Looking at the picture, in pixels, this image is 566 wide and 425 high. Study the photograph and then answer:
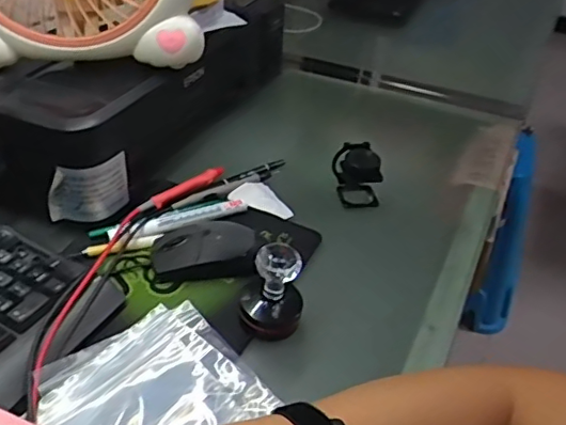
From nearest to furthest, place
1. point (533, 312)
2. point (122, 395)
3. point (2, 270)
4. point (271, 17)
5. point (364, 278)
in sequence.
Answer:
1. point (122, 395)
2. point (2, 270)
3. point (364, 278)
4. point (271, 17)
5. point (533, 312)

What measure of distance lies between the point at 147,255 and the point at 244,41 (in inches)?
15.22

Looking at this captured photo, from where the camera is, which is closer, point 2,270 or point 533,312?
point 2,270

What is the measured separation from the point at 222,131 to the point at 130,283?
449 millimetres

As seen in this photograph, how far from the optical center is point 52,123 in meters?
0.54

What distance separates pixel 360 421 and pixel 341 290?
211mm

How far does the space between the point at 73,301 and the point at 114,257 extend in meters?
0.08

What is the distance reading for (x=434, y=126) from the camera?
910 millimetres

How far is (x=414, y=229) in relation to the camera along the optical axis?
62.8 centimetres

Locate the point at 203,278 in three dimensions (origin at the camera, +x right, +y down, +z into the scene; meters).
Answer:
(-0.073, 0.060, 0.550)

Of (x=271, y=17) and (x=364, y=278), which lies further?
(x=271, y=17)

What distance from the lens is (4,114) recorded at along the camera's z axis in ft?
1.79

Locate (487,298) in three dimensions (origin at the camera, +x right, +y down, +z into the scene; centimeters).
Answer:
(53.4, 22.4, 157.4)

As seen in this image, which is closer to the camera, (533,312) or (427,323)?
(427,323)

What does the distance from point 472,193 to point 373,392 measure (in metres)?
0.39

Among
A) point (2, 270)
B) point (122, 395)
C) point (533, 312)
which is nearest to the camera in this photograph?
point (122, 395)

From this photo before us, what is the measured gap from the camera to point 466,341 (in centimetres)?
156.8

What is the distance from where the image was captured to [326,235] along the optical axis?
24.76 inches

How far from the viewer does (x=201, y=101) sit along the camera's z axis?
92.1 cm

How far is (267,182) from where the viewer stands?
0.69 meters

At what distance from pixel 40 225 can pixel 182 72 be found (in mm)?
225

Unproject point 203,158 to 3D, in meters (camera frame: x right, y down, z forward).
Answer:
(-0.131, -0.089, 0.990)

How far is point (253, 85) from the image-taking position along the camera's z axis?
2.891 feet
